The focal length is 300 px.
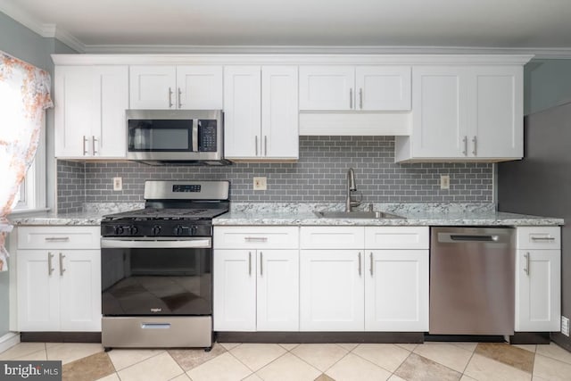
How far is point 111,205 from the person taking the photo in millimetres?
2752

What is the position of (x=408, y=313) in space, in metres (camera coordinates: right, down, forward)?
(0.88, 0.88, 2.14)

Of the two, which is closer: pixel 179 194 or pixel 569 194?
pixel 569 194

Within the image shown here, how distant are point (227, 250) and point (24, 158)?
1.59 m

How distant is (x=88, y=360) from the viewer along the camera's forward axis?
2.00m

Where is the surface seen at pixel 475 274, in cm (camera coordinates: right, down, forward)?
(133, 59, 211)

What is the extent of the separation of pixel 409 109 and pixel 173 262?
2.12 meters

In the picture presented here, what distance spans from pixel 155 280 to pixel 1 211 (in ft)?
3.66

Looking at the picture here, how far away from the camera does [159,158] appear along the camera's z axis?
2.35 m

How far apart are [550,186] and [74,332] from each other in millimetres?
3623

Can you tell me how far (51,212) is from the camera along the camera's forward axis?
2469 mm

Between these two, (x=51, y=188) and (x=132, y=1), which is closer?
(x=132, y=1)

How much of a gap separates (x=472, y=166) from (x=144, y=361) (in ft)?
10.00

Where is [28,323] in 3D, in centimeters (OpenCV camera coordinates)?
(-184, 95, 215)

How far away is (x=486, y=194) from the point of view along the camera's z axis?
8.96 feet

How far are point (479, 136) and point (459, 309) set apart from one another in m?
1.34

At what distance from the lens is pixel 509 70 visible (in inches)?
93.4

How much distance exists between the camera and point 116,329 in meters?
2.09

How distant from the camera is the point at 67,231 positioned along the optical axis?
215 cm

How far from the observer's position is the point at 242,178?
275cm
